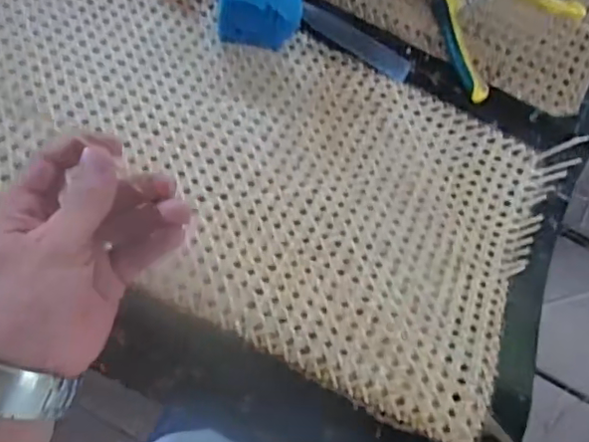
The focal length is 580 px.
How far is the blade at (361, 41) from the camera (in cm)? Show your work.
Edges: (302, 12), (410, 75)
True size ≈ 12.4 cm
Apparent size = √((410 - 302)² + (75 - 12)²) = 125 px
Depth = focal length · true size / apparent size = 580 · 12.4 / 125 = 57.5 cm
